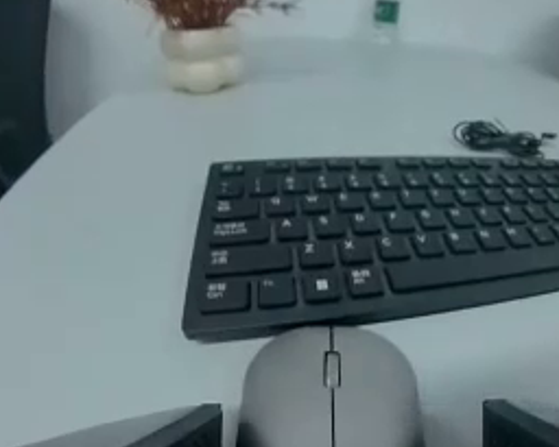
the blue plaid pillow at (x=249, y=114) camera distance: not in frame
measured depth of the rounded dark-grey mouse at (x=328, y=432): 8.3 cm
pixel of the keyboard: (x=442, y=238)
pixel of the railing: not in this picture
